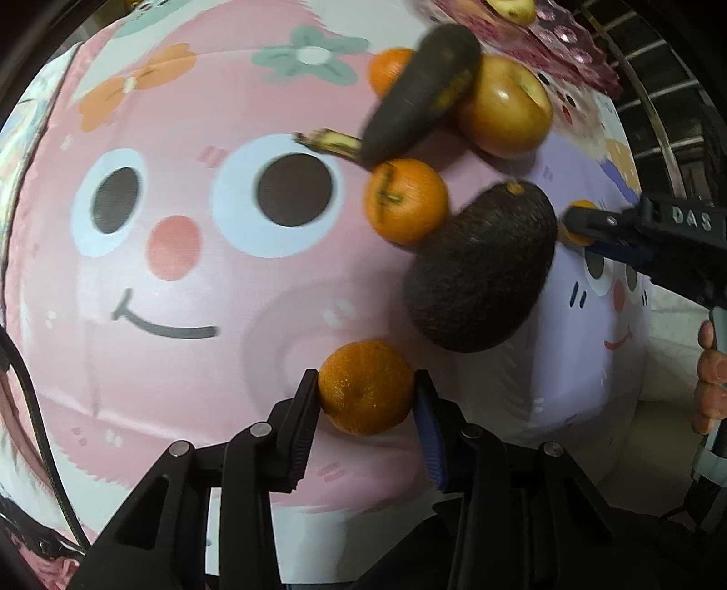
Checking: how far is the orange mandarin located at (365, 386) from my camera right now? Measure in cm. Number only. 9.3
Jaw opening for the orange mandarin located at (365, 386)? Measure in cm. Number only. 3.6
